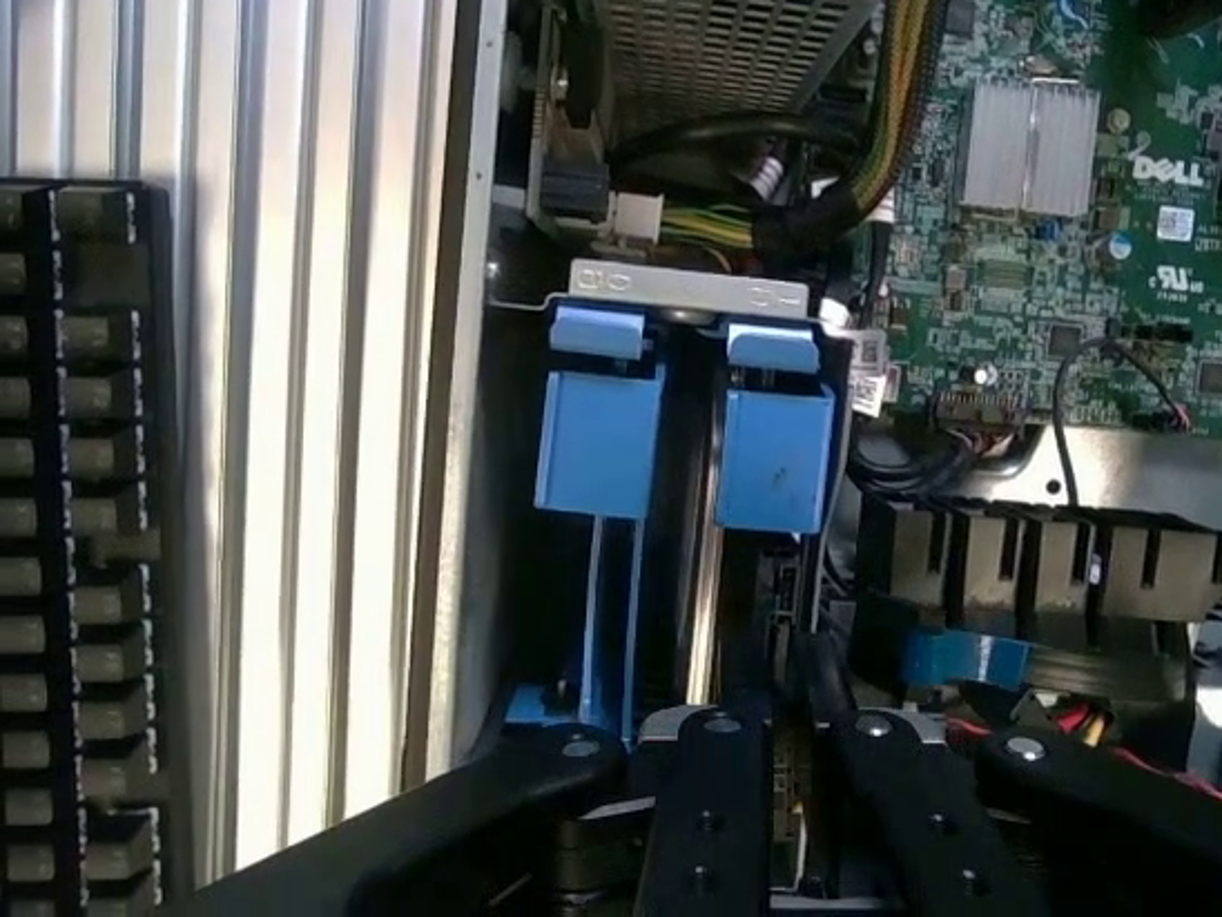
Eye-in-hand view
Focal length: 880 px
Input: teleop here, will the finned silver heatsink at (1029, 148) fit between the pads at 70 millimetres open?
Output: yes
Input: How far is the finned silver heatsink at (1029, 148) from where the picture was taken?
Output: Its depth is about 0.297 metres.
